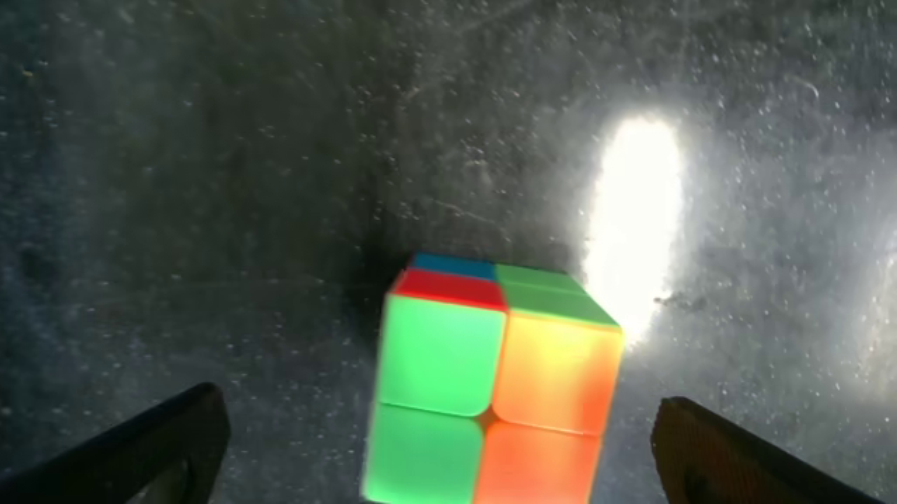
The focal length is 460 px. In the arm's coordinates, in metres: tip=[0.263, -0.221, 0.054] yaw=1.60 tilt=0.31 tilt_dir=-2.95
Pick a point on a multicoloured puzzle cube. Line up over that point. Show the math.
Multicoloured puzzle cube: pixel (491, 381)
Spot straight below the gripper: (447, 394)
Error right in the picture ≈ 0.009 m
Error up in the picture ≈ 0.004 m
Picture right, in the arm's axes = (cos(yaw), sin(yaw)) = (cos(1.60), sin(1.60)) = (-0.029, 1.000)
Picture up, in the arm's axes = (-sin(yaw), cos(yaw)) = (-1.000, -0.029)
Move = error right · picture right + error up · picture up = 0.009 · (-0.029, 1.000) + 0.004 · (-1.000, -0.029) = (-0.004, 0.009) m
Target = tip + move = (0.263, -0.221) + (-0.004, 0.009) = (0.259, -0.212) m
Distance to move = √((-0.004)² + 0.009²) = 0.010 m
Lined up to begin with (within 0.02 m)? 0.010 < 0.02, so yes
